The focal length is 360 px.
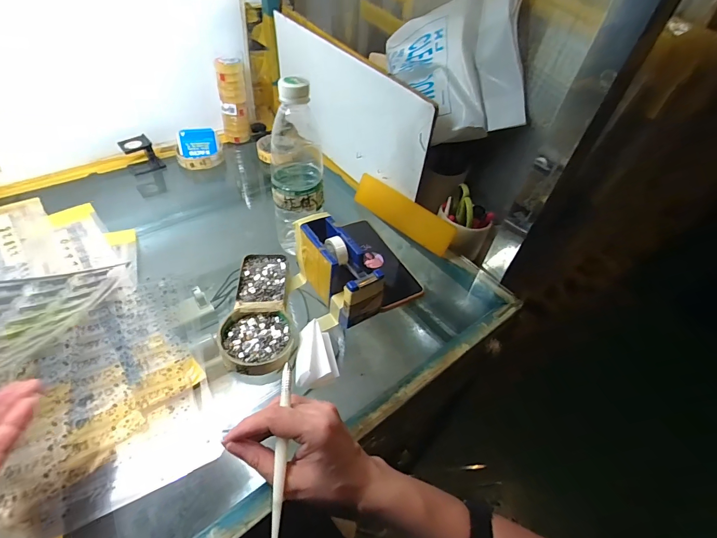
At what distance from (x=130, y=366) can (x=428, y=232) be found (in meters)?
0.419

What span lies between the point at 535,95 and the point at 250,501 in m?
0.562

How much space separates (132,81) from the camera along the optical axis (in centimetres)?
72.0

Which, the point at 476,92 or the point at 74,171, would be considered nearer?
the point at 476,92

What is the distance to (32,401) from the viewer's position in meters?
0.270

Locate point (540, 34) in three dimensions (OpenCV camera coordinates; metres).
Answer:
(0.225, -0.291, 0.449)

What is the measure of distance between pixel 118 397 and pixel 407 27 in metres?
0.619

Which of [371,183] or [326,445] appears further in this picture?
[371,183]

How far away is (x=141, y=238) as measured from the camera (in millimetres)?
752

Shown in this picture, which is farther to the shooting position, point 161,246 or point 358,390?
point 161,246

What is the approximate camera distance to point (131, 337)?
1.326 ft

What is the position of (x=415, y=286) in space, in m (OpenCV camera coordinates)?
(0.110, 0.034, 0.692)

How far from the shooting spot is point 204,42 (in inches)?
27.33

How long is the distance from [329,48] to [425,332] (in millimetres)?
511

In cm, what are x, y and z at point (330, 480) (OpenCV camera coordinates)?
(-2.2, 16.8, 28.9)

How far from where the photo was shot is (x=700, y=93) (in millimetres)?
387

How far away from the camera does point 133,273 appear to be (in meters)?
0.464

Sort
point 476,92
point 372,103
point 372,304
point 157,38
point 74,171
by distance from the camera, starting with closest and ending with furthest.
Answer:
point 372,304 < point 476,92 < point 372,103 < point 74,171 < point 157,38

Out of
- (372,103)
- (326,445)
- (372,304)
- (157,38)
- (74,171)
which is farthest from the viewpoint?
(157,38)

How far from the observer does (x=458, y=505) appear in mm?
339

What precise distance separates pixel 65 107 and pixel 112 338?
1.869ft

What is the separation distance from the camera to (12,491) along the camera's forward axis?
0.296 metres

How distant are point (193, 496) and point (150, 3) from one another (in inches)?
31.76
